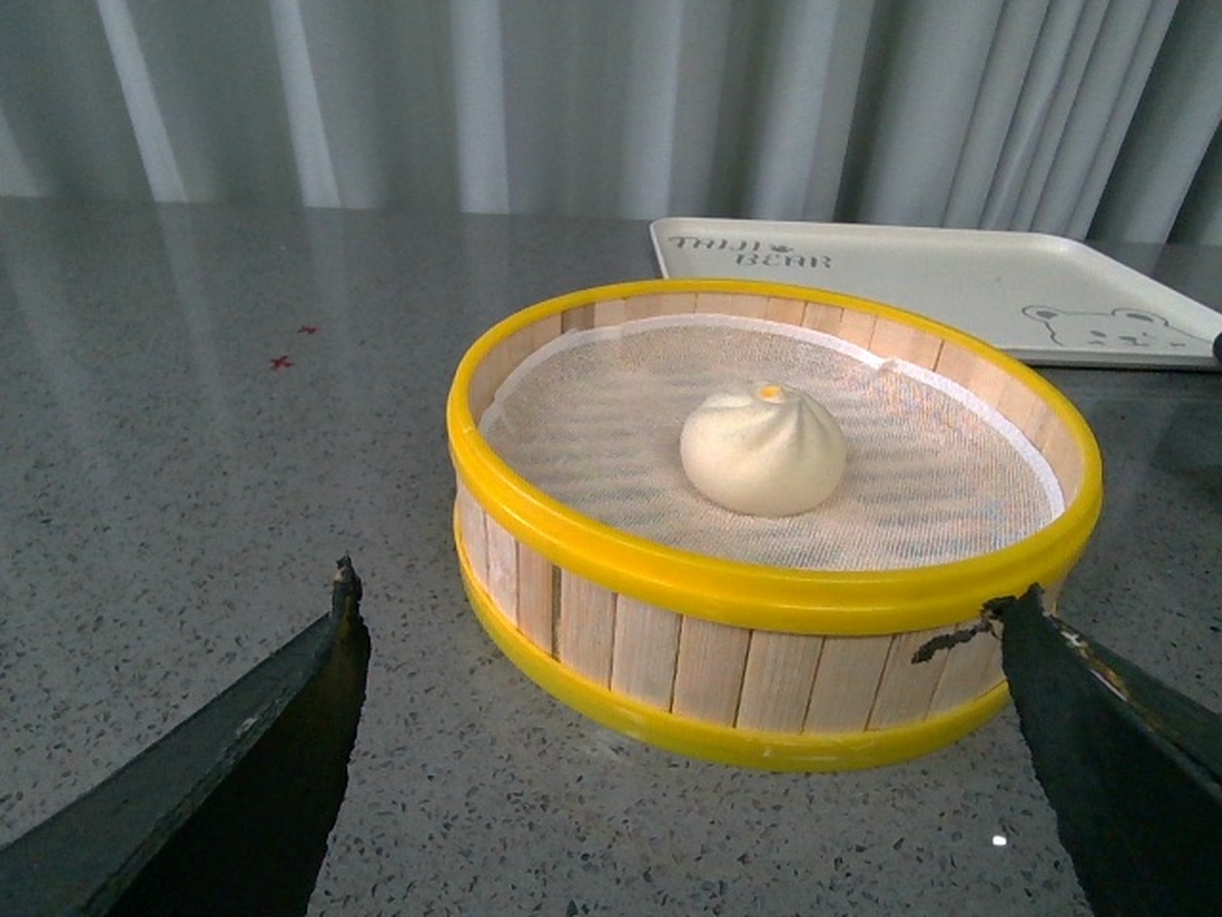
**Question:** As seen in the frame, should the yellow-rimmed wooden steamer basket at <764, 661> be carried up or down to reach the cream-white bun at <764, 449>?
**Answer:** up

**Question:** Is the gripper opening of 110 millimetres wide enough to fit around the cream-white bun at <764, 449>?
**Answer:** yes

